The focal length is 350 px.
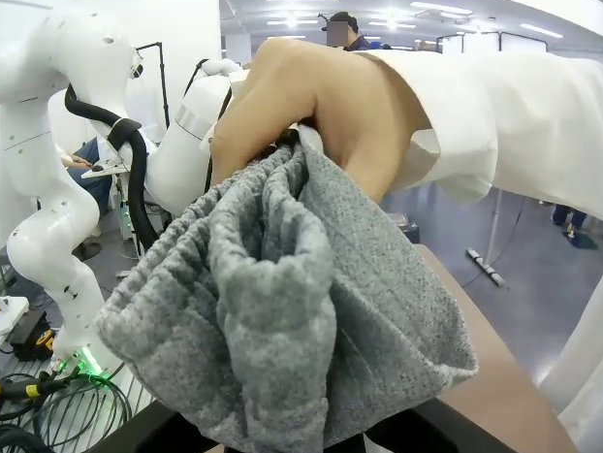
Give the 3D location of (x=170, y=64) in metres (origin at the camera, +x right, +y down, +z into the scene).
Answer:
(-1.348, -1.677, 3.189)

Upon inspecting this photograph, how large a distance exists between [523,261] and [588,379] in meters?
2.32

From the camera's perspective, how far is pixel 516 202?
3.36m

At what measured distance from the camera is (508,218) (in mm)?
2981

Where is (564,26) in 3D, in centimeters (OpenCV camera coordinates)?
(376.3, -291.1, 339.6)

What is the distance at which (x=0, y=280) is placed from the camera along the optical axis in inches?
84.16

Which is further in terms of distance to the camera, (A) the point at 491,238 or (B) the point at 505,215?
(B) the point at 505,215

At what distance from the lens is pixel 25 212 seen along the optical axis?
2602 millimetres

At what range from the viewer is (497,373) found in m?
0.47

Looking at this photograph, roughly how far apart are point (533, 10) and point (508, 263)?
3.64 metres

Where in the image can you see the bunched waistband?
(283, 315)

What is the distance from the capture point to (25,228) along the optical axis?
483 millimetres

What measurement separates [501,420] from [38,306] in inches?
113.34

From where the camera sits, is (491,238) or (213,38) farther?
(213,38)

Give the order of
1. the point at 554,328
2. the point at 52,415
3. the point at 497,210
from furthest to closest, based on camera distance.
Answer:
1. the point at 497,210
2. the point at 554,328
3. the point at 52,415

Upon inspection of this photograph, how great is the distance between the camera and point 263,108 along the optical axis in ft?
0.48

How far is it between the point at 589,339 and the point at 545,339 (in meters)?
1.60

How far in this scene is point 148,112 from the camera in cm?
236.2
